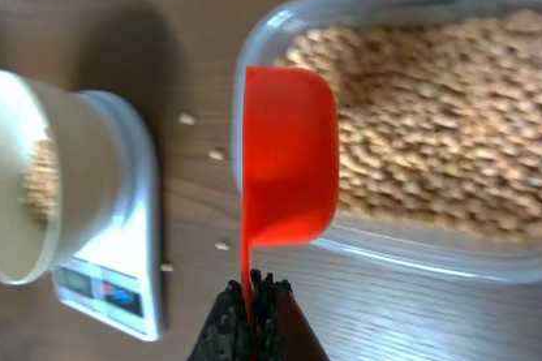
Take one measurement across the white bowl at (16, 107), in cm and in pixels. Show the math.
Physical span ≈ 14.1 cm
Edge pixels: (39, 82), (39, 275)
Apparent span = 275 - 82 = 193 px
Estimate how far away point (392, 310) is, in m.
0.26
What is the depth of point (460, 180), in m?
0.19
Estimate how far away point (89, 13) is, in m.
0.42
